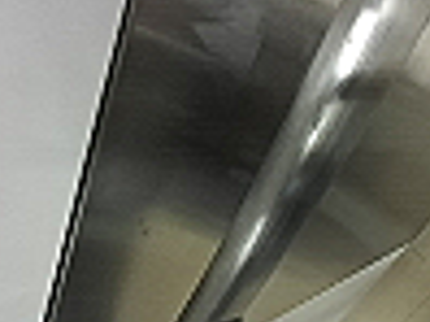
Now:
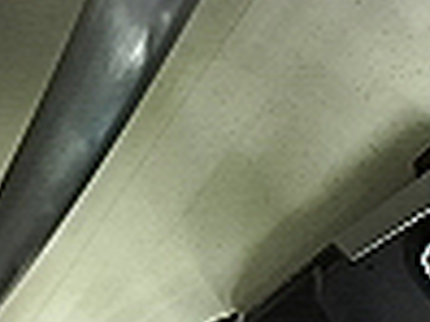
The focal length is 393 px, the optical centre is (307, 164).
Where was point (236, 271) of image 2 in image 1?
out of view
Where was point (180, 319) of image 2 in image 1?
out of view
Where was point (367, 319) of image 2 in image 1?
out of view
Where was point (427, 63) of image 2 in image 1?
out of view
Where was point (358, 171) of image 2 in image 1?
out of view
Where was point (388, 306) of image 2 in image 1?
out of view
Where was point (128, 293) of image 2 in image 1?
out of view
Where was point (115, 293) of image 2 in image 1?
out of view
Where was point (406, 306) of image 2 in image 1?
out of view
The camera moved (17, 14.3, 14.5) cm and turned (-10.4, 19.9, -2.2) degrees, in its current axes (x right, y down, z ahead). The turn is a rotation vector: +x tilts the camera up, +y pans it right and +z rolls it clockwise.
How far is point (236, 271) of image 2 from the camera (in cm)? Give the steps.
Match in image 1: out of view, so can't triangulate
Depth by eye ≈ 88.5 cm
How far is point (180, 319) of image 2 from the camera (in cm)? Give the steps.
Match in image 1: out of view, so can't triangulate
Depth by eye ≈ 98.5 cm
